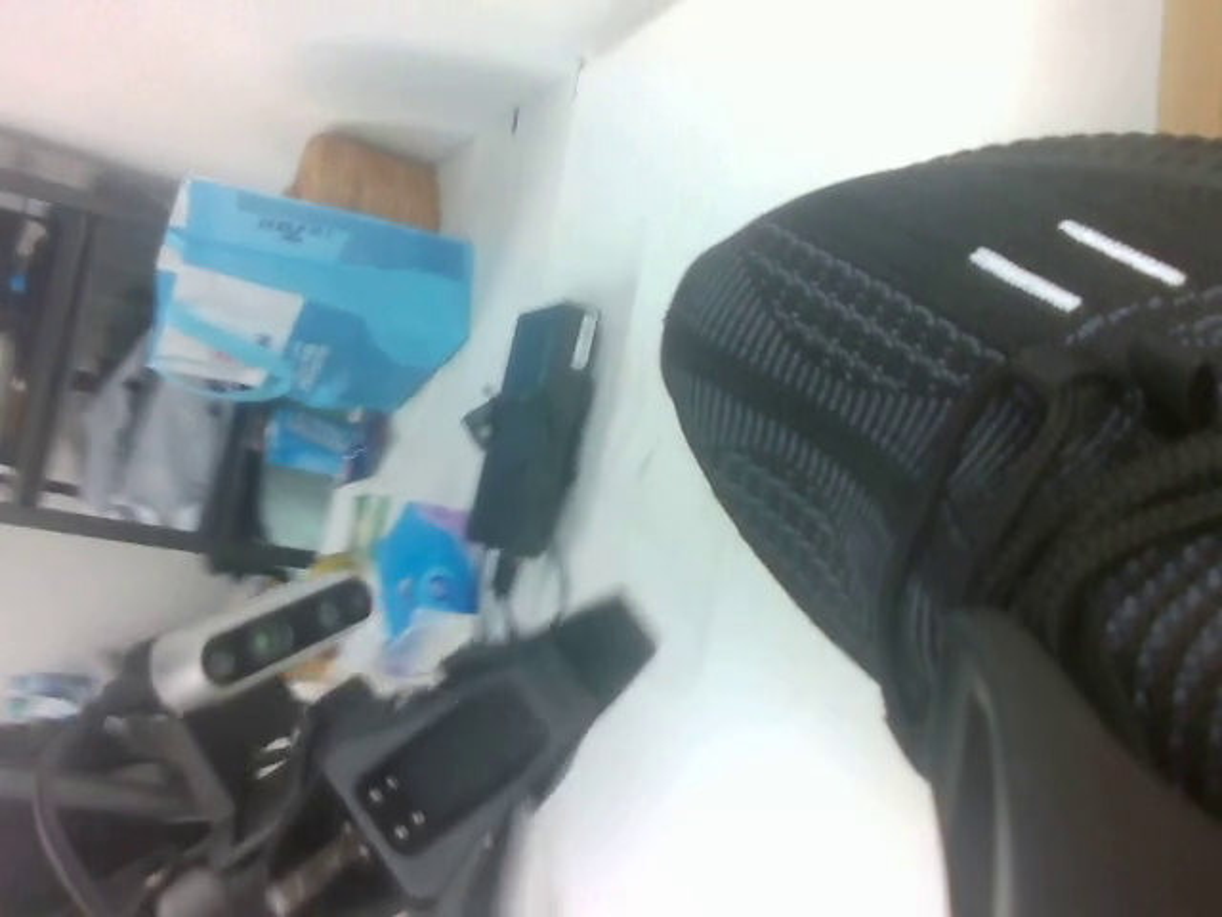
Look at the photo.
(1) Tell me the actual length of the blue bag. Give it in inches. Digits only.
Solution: 12.5
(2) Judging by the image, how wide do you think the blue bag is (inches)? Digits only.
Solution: 8.4
